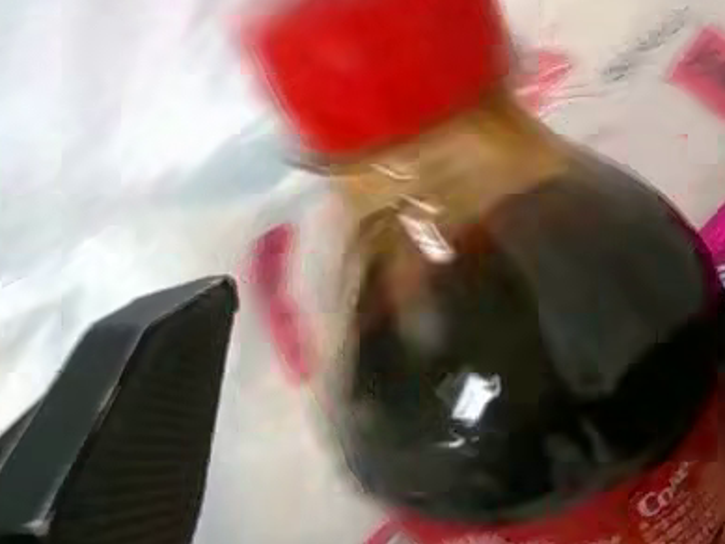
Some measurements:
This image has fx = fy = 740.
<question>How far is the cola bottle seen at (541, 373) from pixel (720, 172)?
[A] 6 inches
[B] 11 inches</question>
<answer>A</answer>
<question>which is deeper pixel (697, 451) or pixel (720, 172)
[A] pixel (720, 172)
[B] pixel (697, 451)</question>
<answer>A</answer>
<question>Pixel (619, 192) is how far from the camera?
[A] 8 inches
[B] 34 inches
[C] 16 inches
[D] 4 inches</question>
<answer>D</answer>
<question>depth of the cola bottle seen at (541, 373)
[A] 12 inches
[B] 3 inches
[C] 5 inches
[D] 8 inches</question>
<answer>B</answer>
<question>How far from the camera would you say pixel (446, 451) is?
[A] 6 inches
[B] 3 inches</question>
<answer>B</answer>
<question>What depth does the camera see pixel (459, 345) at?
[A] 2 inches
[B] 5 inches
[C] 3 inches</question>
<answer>C</answer>
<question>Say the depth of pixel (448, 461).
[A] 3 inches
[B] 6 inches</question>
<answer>A</answer>
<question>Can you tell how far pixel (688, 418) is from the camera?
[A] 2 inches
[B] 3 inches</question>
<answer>B</answer>
